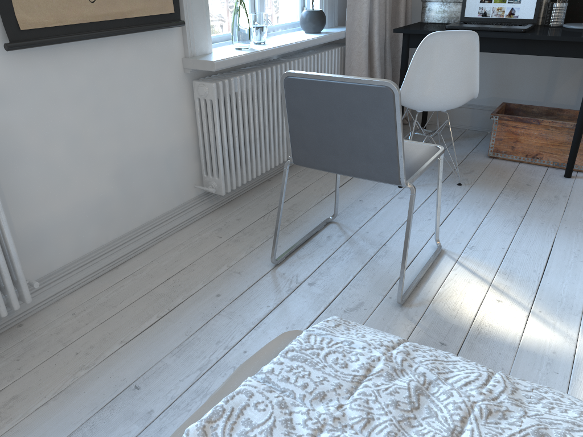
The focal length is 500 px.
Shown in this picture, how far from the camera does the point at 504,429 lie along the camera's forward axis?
2.00 ft

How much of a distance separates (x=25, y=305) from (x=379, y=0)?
2578mm

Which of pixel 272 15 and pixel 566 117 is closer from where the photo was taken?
pixel 272 15

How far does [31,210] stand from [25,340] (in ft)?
1.48

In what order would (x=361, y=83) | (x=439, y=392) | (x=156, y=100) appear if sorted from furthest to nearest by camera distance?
1. (x=156, y=100)
2. (x=361, y=83)
3. (x=439, y=392)

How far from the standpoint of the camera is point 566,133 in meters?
2.92

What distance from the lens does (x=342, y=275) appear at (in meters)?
2.02

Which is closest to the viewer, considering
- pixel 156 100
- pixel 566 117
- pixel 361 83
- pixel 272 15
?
pixel 361 83

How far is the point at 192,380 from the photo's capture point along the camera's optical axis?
152 cm

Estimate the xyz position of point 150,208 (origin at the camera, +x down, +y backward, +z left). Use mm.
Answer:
(-87, -2274, 637)

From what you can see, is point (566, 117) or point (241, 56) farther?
point (566, 117)

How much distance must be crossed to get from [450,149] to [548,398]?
2.86 meters

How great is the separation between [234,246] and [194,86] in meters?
0.75

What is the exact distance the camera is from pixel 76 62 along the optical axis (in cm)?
180

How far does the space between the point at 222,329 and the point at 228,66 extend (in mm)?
1170

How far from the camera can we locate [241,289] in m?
1.94

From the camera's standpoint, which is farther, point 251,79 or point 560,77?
point 560,77

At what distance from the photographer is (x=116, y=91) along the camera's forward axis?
6.48 ft

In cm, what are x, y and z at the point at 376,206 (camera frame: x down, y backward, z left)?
(-11, -259, -44)

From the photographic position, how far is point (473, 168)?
9.98ft

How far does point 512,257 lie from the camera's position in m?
2.12

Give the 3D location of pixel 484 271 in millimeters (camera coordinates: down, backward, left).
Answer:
(174, -2026, -774)

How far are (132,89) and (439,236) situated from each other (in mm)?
1467
